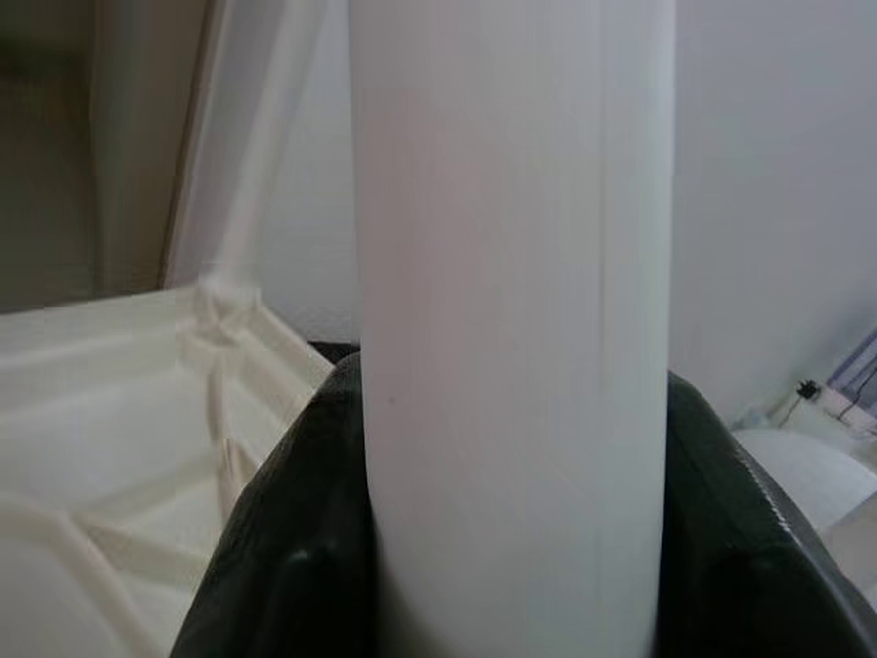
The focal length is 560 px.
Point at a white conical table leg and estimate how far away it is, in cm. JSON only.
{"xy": [513, 119], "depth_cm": 5.5}
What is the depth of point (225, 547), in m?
0.05
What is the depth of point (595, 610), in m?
0.06
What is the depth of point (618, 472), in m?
0.06
